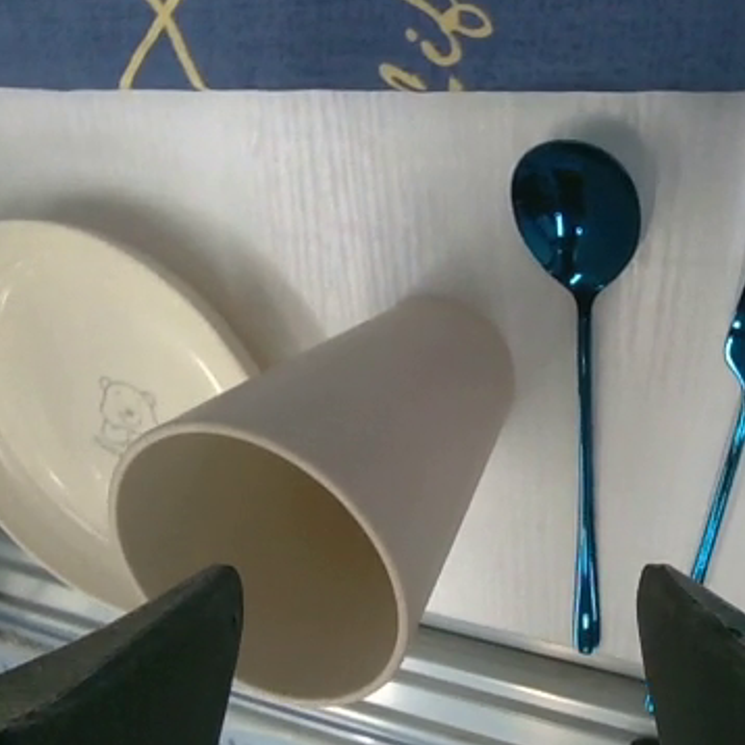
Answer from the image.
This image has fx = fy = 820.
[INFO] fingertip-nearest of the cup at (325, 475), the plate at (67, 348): cup
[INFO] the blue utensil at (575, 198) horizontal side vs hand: right
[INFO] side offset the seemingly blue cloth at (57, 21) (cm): left by 14
